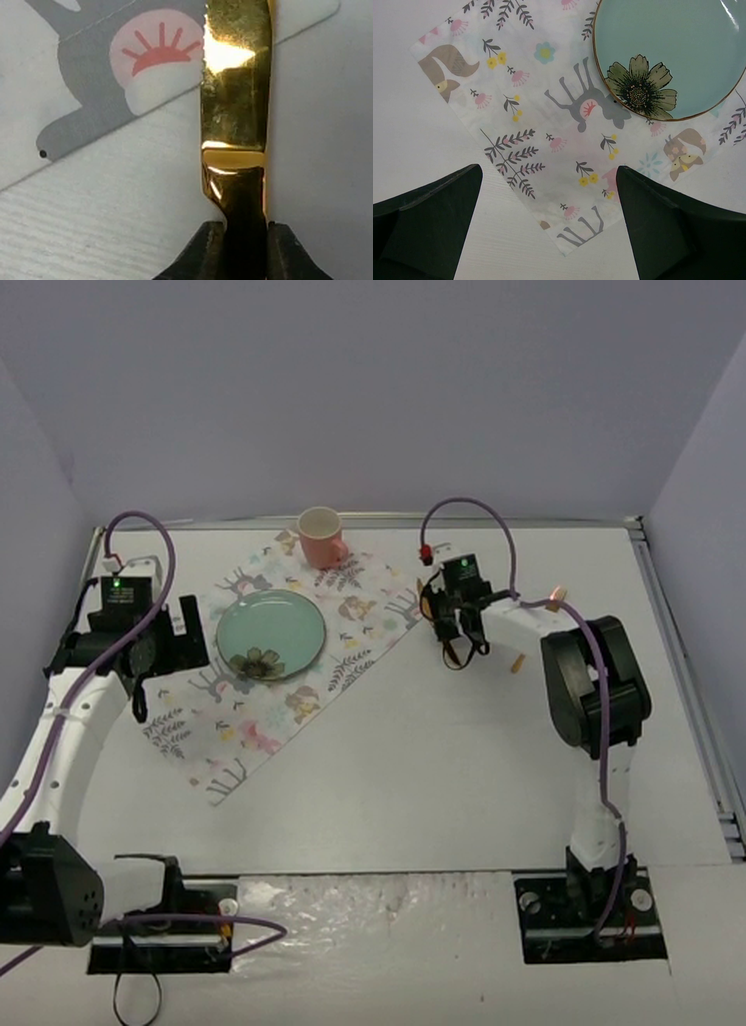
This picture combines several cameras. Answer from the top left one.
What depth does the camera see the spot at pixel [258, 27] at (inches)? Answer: 5.5 in
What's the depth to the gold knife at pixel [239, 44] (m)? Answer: 0.141 m
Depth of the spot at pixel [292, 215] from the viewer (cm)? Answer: 14.8 cm
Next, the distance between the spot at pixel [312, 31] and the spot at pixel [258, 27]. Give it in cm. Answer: 1.5 cm
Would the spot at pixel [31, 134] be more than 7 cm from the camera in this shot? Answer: Yes
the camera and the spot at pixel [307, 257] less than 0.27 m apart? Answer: Yes
